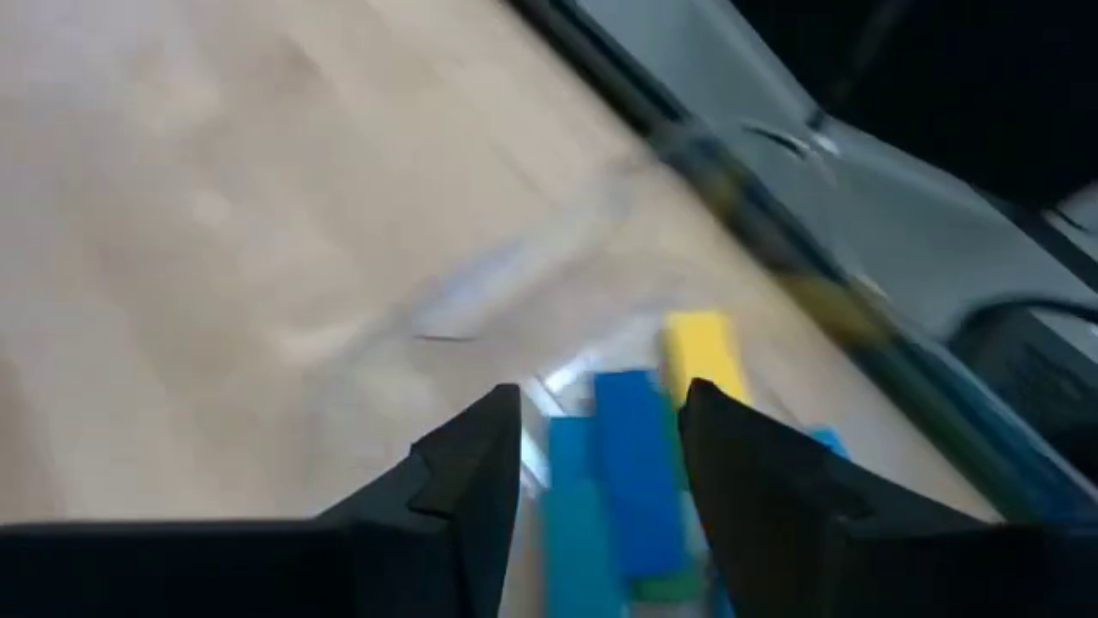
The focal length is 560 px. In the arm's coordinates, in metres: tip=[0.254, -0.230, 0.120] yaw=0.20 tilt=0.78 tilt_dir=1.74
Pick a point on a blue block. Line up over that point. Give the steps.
Blue block: pixel (635, 469)
Spot straight below the gripper: (575, 476)
Offset right in the image ≈ 0.022 m
Offset up in the image ≈ 0.002 m
Image right, in the arm's axes = (cos(yaw), sin(yaw)) = (cos(0.20), sin(0.20)) = (0.980, 0.199)
Image up, in the arm's axes = (-sin(yaw), cos(yaw)) = (-0.199, 0.980)
Move = offset right × image right + offset up × image up = 0.022 × (0.980, 0.199) + 0.002 × (-0.199, 0.980) = (0.021, 0.006) m
Goal = tip + move = (0.254, -0.230) + (0.021, 0.006) = (0.275, -0.224) m
Distance to move = √(0.021² + 0.006²) = 0.022 m
Lined up before the move (within 0.02 m)? 0.022 ≥ 0.02, so no
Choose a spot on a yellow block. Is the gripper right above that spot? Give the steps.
Yellow block: pixel (699, 337)
Spot straight below the gripper: (575, 476)
Offset right in the image ≈ 0.052 m
Offset up in the image ≈ 0.056 m
Image right, in the arm's axes = (cos(yaw), sin(yaw)) = (cos(0.20), sin(0.20)) = (0.980, 0.199)
Image up, in the arm's axes = (-sin(yaw), cos(yaw)) = (-0.199, 0.980)
Move = offset right × image right + offset up × image up = 0.052 × (0.980, 0.199) + 0.056 × (-0.199, 0.980) = (0.040, 0.065) m
Goal = tip + move = (0.254, -0.230) + (0.040, 0.065) = (0.294, -0.165) m
Distance to move = √(0.040² + 0.065²) = 0.076 m
Lined up (within 0.02 m)? 0.076 ≥ 0.02, so no
